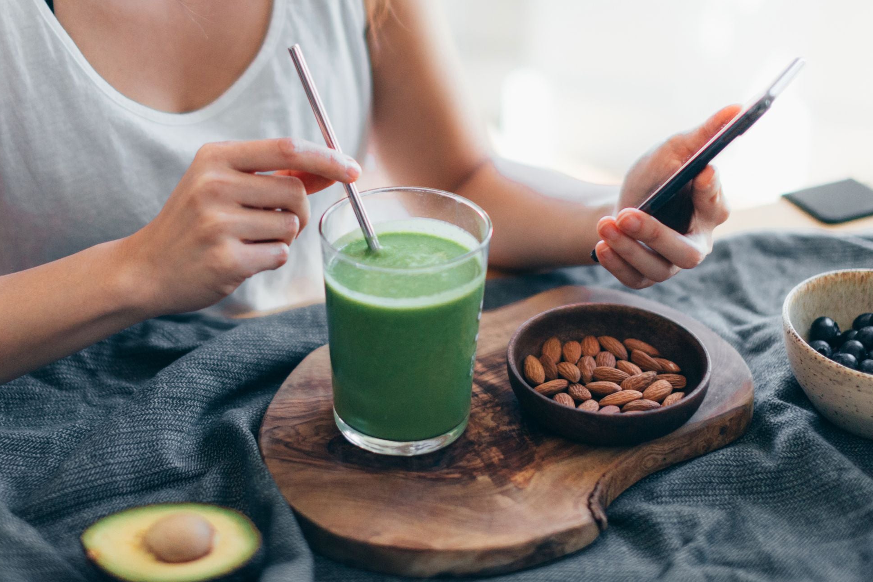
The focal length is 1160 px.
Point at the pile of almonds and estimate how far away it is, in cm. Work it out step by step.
Position in the image: (604, 374)
Endpoints: (523, 366), (685, 384)
Apparent size = √((685 - 523)² + (384 - 366)²) = 163 px
Real size ≈ 8.7 cm
Depth = focal length · real size / apparent size = 1160 · 8.7 / 163 = 61.9 cm
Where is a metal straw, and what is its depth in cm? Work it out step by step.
Position in the image: (331, 142)
Endpoints: (293, 45), (374, 248)
Apparent size = √((374 - 293)² + (248 - 45)²) = 219 px
Real size ≈ 10.6 cm
Depth = focal length · real size / apparent size = 1160 · 10.6 / 219 = 56.1 cm
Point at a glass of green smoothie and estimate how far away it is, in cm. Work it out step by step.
Position in the image: (404, 317)
Endpoints: (398, 453), (409, 187)
Apparent size = √((409 - 398)² + (453 - 187)²) = 266 px
Real size ≈ 13.2 cm
Depth = focal length · real size / apparent size = 1160 · 13.2 / 266 = 57.6 cm
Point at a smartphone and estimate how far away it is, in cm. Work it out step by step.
Position in the image: (679, 182)
Endpoints: (595, 260), (801, 57)
Apparent size = √((801 - 595)² + (260 - 57)²) = 289 px
Real size ≈ 15.9 cm
Depth = focal length · real size / apparent size = 1160 · 15.9 / 289 = 63.8 cm
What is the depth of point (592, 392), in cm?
60.9
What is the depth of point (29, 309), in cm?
61.5
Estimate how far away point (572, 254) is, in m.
0.758
